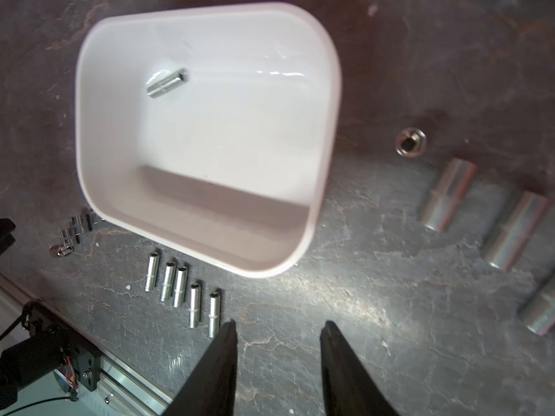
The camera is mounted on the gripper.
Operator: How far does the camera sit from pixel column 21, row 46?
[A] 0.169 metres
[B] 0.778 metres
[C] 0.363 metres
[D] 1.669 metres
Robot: [C]
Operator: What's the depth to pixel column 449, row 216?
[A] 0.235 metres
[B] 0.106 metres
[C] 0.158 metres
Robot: [C]
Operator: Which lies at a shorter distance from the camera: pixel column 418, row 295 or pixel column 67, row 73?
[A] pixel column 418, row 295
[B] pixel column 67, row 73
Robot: [A]
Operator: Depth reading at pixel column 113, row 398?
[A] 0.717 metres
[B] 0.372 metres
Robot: [B]
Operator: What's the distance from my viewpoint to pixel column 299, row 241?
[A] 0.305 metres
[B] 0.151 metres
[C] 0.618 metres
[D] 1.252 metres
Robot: [B]
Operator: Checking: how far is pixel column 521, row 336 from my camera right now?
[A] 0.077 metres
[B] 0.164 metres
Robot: [B]
